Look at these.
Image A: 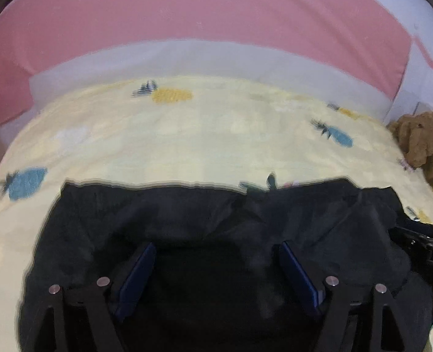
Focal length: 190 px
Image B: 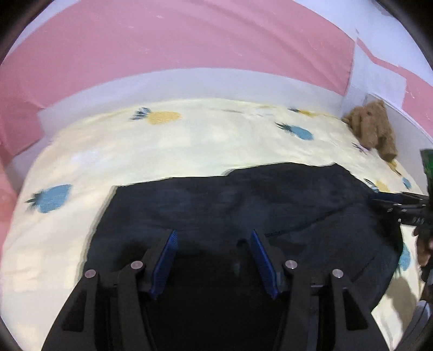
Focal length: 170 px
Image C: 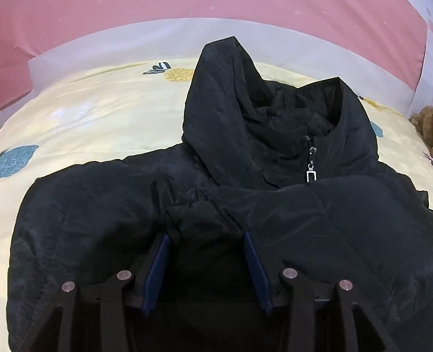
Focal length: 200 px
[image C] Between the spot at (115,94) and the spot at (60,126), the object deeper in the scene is the spot at (115,94).
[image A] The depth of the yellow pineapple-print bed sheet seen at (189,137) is 364 millimeters.
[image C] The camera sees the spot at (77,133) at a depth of 241 millimeters.
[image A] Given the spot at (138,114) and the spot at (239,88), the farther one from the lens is the spot at (239,88).
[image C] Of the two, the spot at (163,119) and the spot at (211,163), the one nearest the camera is the spot at (211,163).
